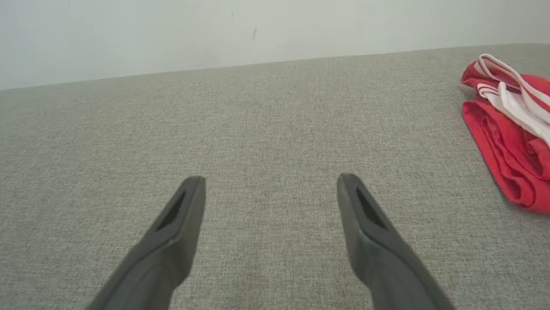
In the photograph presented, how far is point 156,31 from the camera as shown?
0.584 meters

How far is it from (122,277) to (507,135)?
0.799ft

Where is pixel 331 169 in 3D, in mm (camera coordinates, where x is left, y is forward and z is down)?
(-39, 227, 10)

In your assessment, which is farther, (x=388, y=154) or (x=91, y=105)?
(x=91, y=105)

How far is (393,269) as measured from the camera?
0.242ft

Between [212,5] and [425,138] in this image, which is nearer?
[425,138]

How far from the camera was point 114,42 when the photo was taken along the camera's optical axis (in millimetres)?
601

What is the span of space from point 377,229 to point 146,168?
20.5cm

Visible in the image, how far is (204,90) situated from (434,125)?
0.758 ft

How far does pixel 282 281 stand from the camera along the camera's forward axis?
17.1 centimetres

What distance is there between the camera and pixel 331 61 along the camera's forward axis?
408 millimetres

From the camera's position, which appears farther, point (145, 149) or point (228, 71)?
point (228, 71)

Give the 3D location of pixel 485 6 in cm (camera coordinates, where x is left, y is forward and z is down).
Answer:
(-33.7, 51.2, -23.8)

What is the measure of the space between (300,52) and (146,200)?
43.9 cm

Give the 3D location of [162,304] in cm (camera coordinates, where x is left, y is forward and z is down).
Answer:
(2.5, 7.4, 3.3)

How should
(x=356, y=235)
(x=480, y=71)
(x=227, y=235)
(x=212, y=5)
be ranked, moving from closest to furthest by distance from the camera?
1. (x=356, y=235)
2. (x=227, y=235)
3. (x=480, y=71)
4. (x=212, y=5)

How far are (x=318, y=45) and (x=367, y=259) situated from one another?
542 millimetres

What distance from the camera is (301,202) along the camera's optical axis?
20.7 centimetres

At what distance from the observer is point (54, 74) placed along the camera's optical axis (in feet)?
2.119

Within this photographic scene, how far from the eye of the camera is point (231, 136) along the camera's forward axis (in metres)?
0.271

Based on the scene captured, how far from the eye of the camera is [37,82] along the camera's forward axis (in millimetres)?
659

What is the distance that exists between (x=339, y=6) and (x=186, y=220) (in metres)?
0.535

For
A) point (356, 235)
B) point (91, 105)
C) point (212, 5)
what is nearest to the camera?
point (356, 235)
